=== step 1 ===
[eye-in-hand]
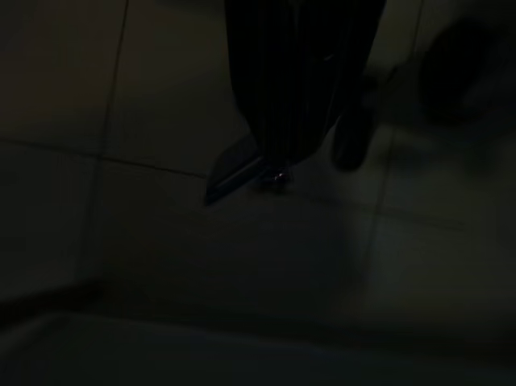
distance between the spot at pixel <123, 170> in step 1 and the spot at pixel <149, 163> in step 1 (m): 0.053
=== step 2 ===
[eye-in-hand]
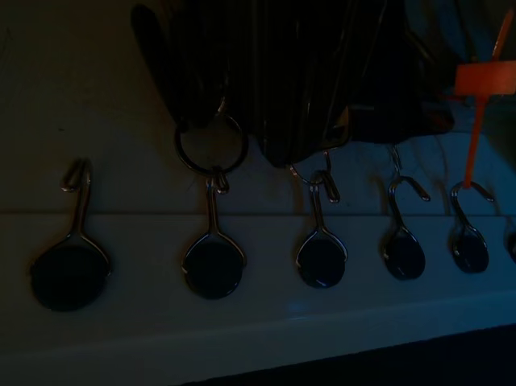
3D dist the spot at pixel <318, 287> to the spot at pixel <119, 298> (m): 0.072
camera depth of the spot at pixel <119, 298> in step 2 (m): 0.102
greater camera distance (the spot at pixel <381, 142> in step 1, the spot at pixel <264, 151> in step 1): spot at pixel <381, 142> in step 1
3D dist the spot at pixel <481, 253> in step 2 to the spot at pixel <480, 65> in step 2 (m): 0.091
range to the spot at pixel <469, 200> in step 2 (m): 0.170
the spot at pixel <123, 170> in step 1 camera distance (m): 0.653
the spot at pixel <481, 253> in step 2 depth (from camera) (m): 0.158
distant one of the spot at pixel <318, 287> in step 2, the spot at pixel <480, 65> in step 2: spot at pixel <480, 65> in step 2
